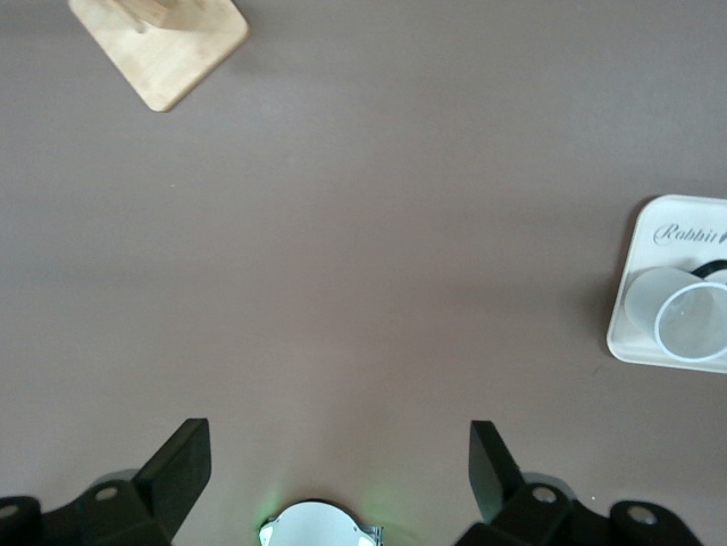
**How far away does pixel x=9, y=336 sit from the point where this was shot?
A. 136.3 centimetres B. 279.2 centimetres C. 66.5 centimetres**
C.

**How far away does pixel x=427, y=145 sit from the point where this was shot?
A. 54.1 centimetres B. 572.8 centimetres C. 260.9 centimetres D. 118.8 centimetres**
A.

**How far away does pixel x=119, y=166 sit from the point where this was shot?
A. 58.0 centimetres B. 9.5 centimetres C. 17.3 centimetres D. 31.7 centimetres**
A.

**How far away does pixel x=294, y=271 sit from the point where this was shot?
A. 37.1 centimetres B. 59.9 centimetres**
B.

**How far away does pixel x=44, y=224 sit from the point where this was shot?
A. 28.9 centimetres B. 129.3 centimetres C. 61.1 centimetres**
C.

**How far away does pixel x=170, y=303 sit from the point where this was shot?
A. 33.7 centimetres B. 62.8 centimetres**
B.

